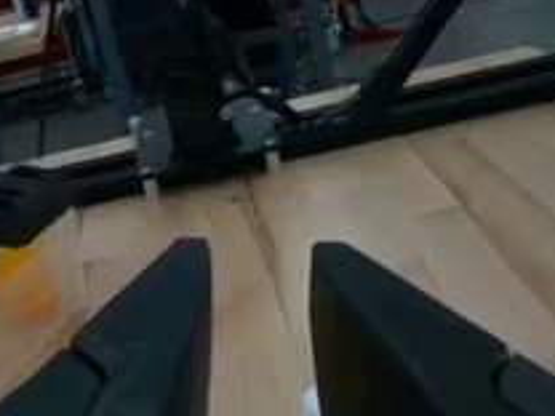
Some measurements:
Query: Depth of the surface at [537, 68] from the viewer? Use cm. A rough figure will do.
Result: 79 centimeters
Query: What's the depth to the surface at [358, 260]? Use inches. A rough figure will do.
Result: 4 inches
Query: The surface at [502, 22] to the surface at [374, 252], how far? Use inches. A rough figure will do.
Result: 124 inches
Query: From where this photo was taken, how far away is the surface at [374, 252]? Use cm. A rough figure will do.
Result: 56 centimeters
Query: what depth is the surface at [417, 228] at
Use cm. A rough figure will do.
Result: 58 centimeters
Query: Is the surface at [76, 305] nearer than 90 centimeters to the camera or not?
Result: Yes
